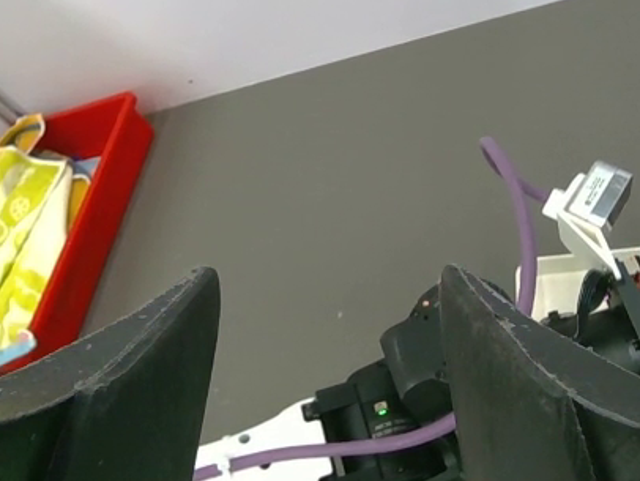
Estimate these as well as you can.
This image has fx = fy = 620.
From where this photo was taken, how far away is the surface at (253,357), in centimeters? No need to be exact.
roughly 67 cm

Of the surface at (483,404) and the surface at (358,153), which has the smaller depth?
the surface at (483,404)

Measure the surface at (457,295) to the surface at (483,404), straight line. Answer in centimeters. No need to be exact.
roughly 3 cm

